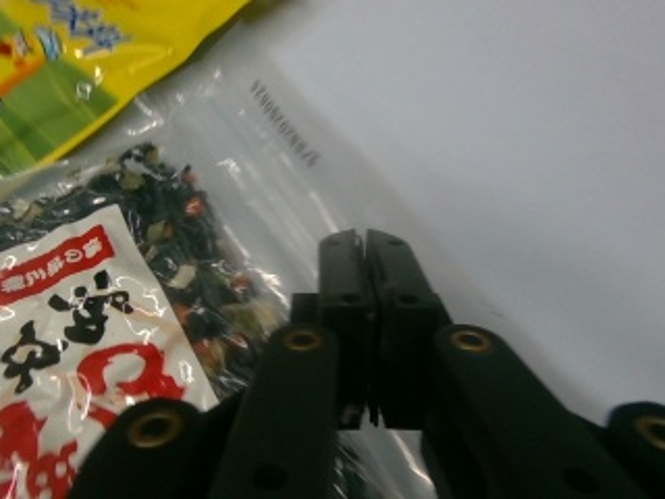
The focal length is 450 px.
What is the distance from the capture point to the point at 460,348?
7.0 centimetres

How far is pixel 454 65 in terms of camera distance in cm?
18.2

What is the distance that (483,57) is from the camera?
183mm

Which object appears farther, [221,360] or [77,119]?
[77,119]

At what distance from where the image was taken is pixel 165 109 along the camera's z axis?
0.18 metres

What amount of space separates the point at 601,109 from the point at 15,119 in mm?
211

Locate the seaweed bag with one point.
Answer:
(63,344)

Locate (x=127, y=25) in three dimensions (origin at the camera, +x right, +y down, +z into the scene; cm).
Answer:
(-8.1, -8.8, 17.4)

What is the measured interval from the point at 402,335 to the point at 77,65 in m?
0.16

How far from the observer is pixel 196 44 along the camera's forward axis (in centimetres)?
16.8

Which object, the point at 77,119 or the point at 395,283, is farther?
the point at 77,119

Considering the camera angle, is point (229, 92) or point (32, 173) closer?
point (32, 173)

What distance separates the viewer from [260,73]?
7.19 inches

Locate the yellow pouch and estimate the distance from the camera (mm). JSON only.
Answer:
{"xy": [9, 84], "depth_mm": 156}

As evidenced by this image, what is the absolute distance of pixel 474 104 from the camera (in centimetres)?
17.3

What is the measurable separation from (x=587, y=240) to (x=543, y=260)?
17mm

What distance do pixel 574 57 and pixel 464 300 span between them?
0.380ft

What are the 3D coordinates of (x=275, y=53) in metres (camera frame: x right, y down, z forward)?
(-0.024, -0.082, 0.188)

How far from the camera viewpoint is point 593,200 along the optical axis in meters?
0.15
